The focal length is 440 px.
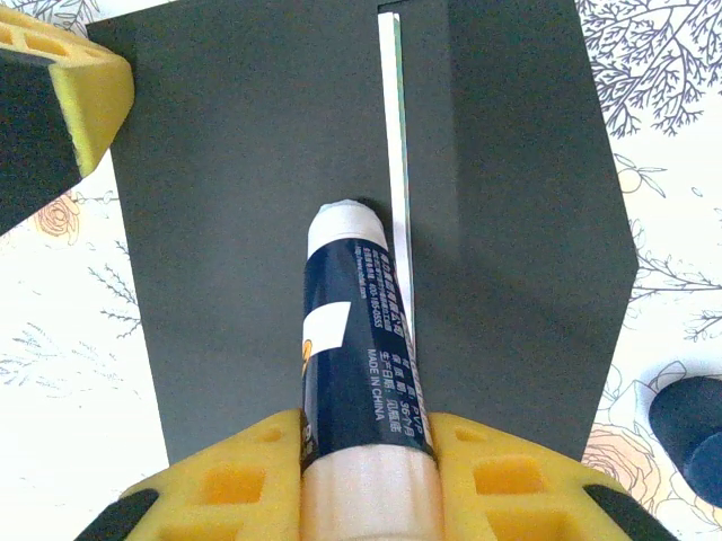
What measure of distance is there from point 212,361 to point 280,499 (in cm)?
11.7

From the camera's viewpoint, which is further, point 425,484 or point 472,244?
point 472,244

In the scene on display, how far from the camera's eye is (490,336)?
0.14 meters

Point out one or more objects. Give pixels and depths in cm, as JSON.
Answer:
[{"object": "dark blue cap", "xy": [690, 437], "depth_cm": 11.0}, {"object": "white-and-blue glue stick", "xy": [359, 327], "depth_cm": 9.2}, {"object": "envelope", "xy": [248, 225], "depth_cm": 15.2}]

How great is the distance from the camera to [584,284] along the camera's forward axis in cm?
12.8

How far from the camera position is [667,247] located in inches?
4.75

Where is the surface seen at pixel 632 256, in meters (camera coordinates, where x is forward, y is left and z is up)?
(0.123, -0.076, 0.004)

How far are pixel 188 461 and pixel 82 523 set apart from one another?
199mm

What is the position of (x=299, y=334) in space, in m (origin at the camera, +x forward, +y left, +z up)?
(0.155, 0.023, -0.023)

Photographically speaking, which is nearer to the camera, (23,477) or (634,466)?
(634,466)

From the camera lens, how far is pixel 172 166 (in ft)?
0.51

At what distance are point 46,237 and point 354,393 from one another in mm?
167

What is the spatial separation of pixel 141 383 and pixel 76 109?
11.1cm

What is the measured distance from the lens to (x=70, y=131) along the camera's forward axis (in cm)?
12.6

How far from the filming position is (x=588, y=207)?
123 mm

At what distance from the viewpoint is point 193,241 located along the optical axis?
0.16 m

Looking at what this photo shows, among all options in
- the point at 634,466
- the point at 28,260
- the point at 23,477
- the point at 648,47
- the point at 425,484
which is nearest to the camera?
the point at 425,484

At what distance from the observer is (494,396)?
0.467ft
